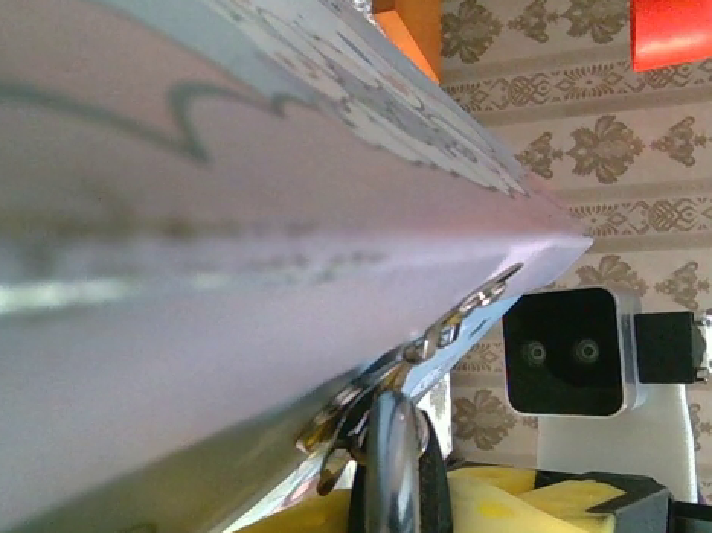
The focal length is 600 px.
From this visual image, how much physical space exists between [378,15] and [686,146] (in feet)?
1.091

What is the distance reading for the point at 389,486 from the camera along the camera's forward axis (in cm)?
6.9

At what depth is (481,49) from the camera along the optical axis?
2.107 ft

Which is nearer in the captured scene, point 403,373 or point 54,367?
point 54,367

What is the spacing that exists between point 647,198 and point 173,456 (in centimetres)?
60.1

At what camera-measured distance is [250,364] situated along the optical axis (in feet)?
0.210

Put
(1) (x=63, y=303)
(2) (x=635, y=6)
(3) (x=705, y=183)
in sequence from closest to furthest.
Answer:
(1) (x=63, y=303), (2) (x=635, y=6), (3) (x=705, y=183)

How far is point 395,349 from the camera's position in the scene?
91 millimetres

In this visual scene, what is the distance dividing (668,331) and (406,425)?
5.48 inches

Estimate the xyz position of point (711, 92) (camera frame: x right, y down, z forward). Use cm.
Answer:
(33.8, -16.6, 55.0)

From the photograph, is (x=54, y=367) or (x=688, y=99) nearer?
(x=54, y=367)

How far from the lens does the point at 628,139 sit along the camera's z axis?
22.84 inches

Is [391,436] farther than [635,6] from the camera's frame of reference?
No

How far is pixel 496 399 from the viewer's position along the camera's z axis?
0.624 metres

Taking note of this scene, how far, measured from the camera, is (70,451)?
0.053 m

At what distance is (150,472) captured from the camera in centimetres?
6.5

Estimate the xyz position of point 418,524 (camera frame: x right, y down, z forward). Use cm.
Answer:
(0.7, 3.1, 6.8)

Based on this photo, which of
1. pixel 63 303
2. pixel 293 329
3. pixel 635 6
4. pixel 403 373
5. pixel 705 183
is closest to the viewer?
pixel 63 303

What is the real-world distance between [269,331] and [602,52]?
2.059 feet

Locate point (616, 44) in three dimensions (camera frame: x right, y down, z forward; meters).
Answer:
(0.260, -0.220, 0.585)

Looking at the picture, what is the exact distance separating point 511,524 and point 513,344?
133 millimetres

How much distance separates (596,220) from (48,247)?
614mm

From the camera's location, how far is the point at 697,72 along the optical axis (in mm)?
554
